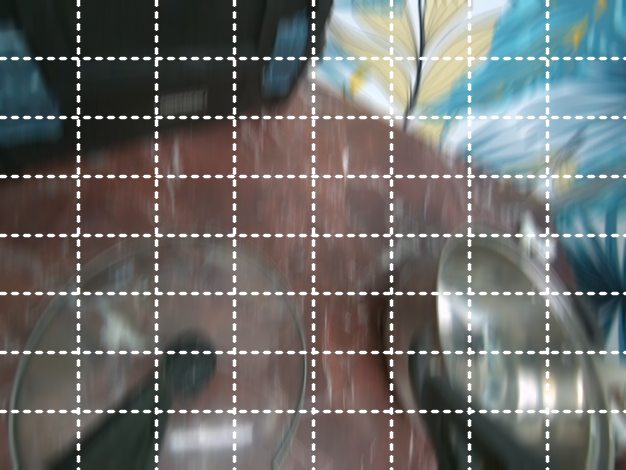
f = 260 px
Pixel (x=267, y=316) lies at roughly 0.30m from the camera.
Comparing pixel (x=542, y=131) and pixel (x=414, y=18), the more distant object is pixel (x=542, y=131).
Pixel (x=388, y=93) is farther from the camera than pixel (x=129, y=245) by 0.30m.
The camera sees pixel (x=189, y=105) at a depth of 0.29m.
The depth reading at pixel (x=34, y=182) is 0.24m.
